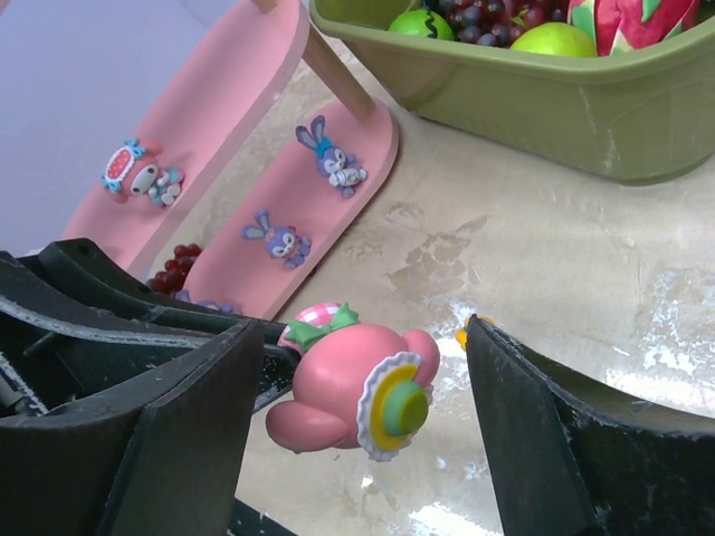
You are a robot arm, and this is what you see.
Is the claim 'the pink board at [241, 66] is not on the right side of the photo' correct?
Answer: yes
Suppose the picture is shown in a mirror. Does the pink board at [241, 66] then appear on the right?
Answer: yes
